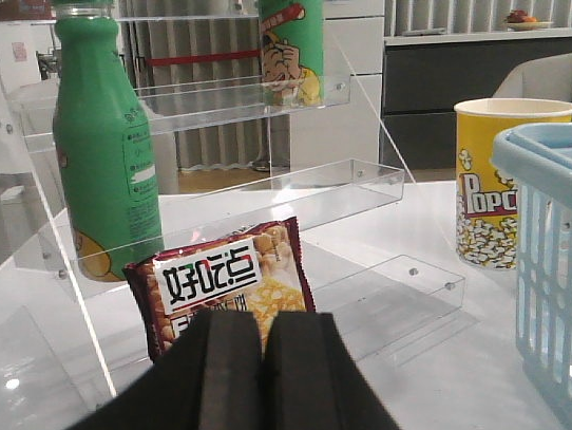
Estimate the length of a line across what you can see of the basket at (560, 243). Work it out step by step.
Real size ≈ 21.0 cm
Edges: (547, 123), (547, 403)
Size in pixels = 403 - 123 = 280 px
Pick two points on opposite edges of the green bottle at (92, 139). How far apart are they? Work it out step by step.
Real size ≈ 6.4 cm
Edges: (55, 145), (150, 131)
Size in pixels = sqrt((150 - 55)^2 + (145 - 131)^2) = 96 px
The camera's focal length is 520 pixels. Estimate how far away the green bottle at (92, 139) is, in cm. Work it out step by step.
Depth = focal length * real size / size in pixels = 520 * 6.4 / 96 = 34.7 cm
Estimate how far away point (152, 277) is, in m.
0.345
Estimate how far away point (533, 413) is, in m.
0.375
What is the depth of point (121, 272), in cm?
35.2
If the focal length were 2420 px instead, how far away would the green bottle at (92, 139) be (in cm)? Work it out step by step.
Depth = focal length * real size / size in pixels = 2420 * 6.4 / 96 = 161.3 cm
